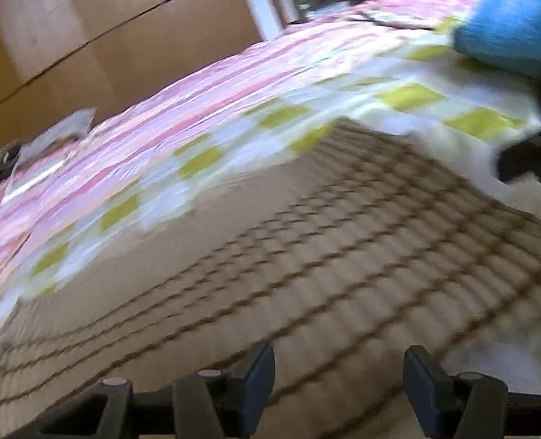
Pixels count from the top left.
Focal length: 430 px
i need the depth for the spot at 422,231
A: 4.8 centimeters B: 22.1 centimeters C: 8.0 centimeters D: 13.3 centimeters
B
checking depth order, the spot at 434,298 or the spot at 356,49 nearer the camera?
A: the spot at 356,49 B: the spot at 434,298
B
In this image, which is closer: the spot at 80,339 or the spot at 280,188?
A: the spot at 80,339 B: the spot at 280,188
A
How far is the spot at 534,312 from me, looking through this camera?
A: 47.3 centimeters B: 16.3 centimeters C: 9.6 centimeters D: 27.8 centimeters
B
Tell me the distance between the spot at 282,423 and the spot at 422,231.
A: 51.4 centimeters B: 12.2 centimeters C: 6.0 centimeters D: 25.1 centimeters
B
So how far away from us is the spot at 282,423 in this picture?
A: 17.8 centimeters B: 37.6 centimeters
A
